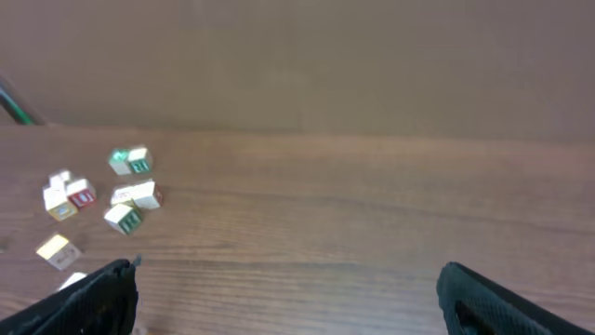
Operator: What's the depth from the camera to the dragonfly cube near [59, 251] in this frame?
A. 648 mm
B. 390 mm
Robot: B
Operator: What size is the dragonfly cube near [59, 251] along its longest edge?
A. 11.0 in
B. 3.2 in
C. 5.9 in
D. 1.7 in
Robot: D
